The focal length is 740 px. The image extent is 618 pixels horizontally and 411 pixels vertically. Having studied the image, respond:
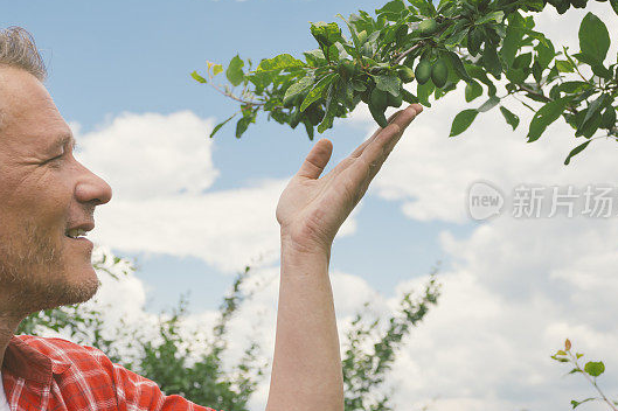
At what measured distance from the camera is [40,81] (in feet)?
6.49

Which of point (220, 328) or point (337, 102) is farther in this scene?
point (220, 328)

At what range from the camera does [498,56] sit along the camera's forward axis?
7.04ft

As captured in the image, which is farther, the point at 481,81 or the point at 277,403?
the point at 481,81

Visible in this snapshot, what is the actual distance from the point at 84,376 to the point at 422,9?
1.33m

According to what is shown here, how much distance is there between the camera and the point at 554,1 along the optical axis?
197cm

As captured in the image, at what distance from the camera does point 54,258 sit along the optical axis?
1746 millimetres

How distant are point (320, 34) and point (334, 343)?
751mm

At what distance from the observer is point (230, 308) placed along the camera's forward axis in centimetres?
573

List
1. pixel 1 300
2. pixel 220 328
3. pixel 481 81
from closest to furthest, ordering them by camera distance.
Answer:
pixel 1 300 → pixel 481 81 → pixel 220 328

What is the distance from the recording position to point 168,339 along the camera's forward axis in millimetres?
5232

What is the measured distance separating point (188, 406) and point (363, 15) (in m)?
1.16

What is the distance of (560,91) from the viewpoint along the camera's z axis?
2217 millimetres

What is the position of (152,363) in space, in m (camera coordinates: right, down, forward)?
(-1.09, 1.10, 5.07)

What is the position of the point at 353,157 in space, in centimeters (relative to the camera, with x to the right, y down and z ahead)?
(11, -12, 188)

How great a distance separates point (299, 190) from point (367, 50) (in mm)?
401

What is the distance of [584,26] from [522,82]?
456mm

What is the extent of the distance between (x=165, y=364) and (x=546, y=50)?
11.7 ft

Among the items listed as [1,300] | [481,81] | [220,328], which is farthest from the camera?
[220,328]

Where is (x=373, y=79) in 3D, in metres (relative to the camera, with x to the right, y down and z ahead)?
(0.16, -0.31, 1.81)

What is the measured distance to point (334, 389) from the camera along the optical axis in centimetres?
182

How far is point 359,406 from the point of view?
5.84 m

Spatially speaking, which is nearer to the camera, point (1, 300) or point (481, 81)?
point (1, 300)
